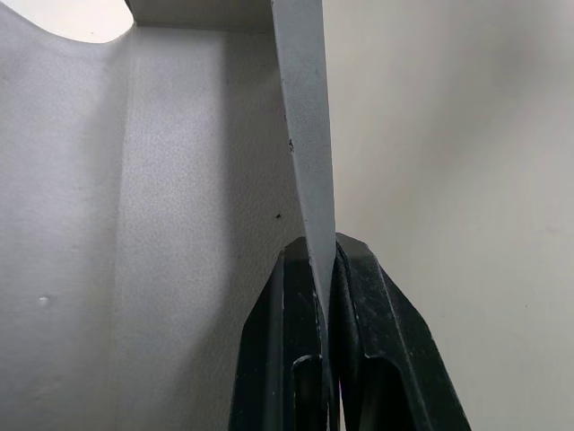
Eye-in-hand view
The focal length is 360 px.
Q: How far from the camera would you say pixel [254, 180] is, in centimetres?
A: 11.4 centimetres
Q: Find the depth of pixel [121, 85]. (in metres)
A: 0.124 metres
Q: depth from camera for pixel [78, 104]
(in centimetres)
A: 11.9 centimetres
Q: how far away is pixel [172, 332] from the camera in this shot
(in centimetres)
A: 8.8 centimetres
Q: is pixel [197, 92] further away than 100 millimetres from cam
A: yes
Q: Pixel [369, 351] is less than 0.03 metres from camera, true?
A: no
